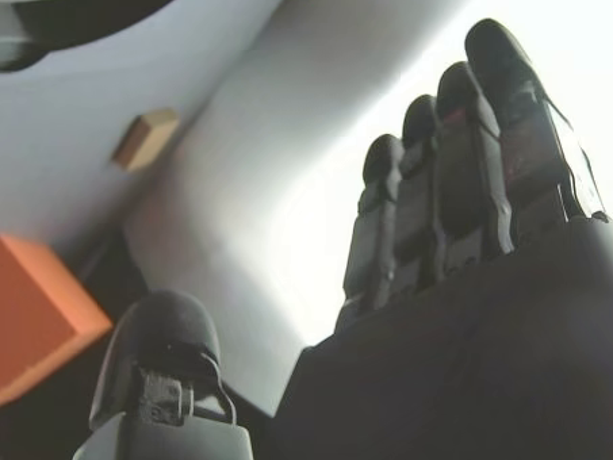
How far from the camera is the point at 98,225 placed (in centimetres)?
51.1

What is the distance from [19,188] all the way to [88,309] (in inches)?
5.69

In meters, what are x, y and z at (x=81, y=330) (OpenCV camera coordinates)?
(-0.179, 0.082, 0.400)

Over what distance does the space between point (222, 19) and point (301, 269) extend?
0.810 feet

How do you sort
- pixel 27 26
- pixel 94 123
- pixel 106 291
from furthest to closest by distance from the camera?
pixel 106 291 > pixel 94 123 > pixel 27 26

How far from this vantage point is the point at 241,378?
57.6cm

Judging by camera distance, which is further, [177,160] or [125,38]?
[177,160]

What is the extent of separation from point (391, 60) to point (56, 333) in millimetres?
341

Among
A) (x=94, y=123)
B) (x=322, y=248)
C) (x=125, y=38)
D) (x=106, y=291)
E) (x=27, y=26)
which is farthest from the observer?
(x=106, y=291)

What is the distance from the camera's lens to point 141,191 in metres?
0.509

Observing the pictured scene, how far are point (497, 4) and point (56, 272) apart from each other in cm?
43.4

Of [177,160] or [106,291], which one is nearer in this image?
[177,160]

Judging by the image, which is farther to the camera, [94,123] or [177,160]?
[177,160]

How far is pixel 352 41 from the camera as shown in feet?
1.158

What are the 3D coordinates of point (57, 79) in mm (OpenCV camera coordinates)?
(-134, -83, 269)

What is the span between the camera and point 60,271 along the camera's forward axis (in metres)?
0.459

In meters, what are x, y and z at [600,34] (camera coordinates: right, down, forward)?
(0.211, -0.143, 0.290)

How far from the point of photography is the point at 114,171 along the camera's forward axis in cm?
42.3

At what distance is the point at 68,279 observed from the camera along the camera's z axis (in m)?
0.463

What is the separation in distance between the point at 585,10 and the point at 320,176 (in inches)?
9.92

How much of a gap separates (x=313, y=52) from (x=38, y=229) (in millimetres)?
277

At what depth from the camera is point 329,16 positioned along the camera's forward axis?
1.146 feet

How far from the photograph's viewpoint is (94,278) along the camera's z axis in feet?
2.012
